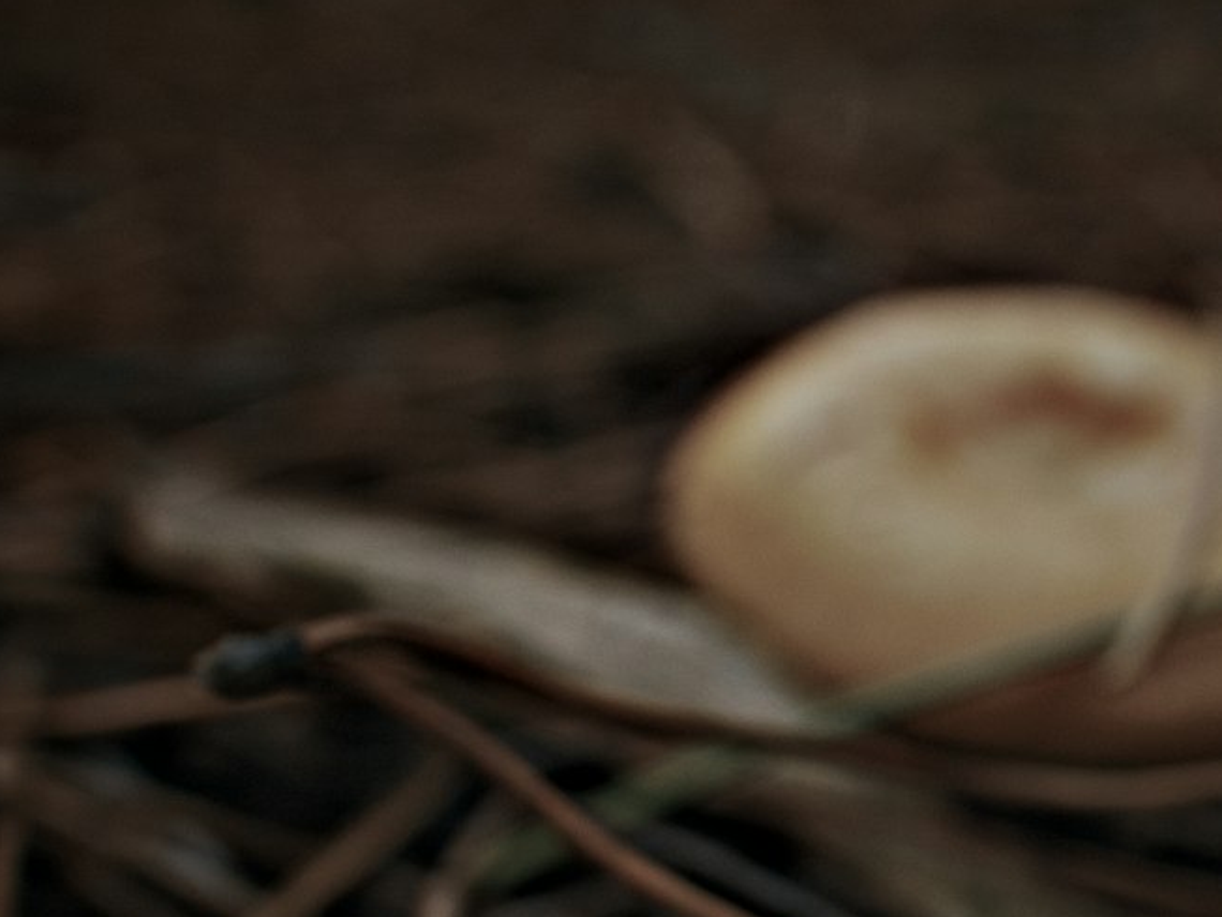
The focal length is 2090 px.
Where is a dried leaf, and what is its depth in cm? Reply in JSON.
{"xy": [469, 597], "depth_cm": 21.0}
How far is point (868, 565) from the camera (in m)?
0.210
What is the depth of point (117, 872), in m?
0.180
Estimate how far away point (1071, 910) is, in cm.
17.7
